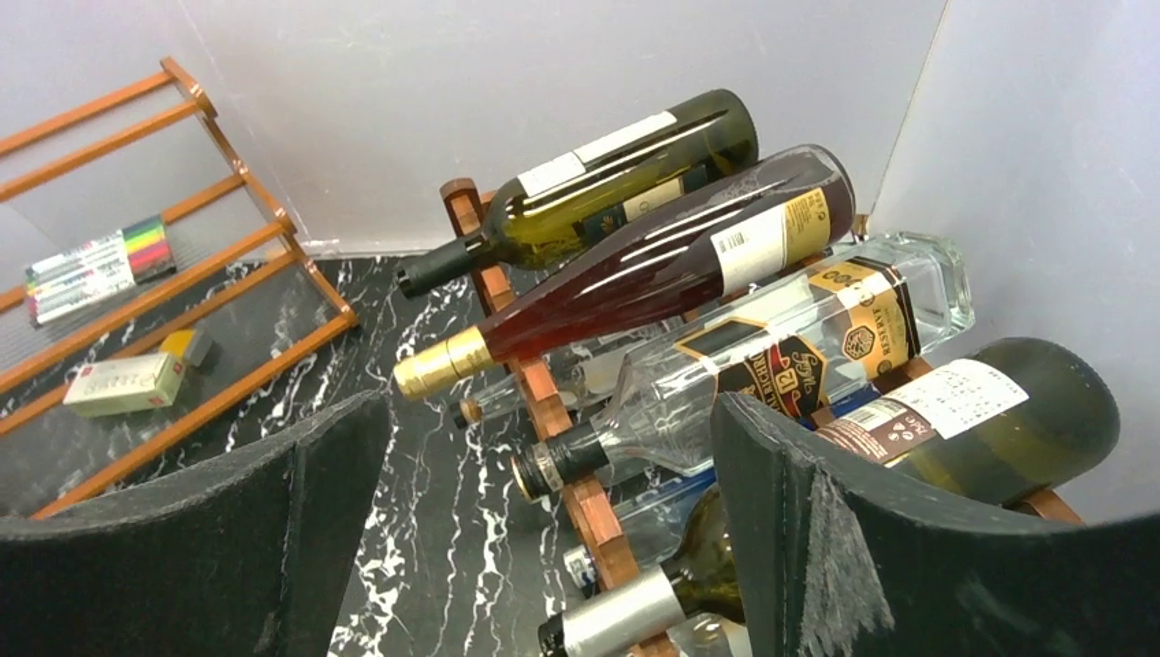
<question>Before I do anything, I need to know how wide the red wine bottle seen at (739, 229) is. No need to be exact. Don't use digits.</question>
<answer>six centimetres</answer>
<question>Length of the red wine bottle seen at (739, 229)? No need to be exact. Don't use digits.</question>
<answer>thirty-two centimetres</answer>
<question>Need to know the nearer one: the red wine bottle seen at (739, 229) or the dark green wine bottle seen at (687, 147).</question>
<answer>the red wine bottle</answer>
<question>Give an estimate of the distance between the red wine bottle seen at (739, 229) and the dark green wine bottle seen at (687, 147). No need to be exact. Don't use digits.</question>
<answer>ten centimetres</answer>
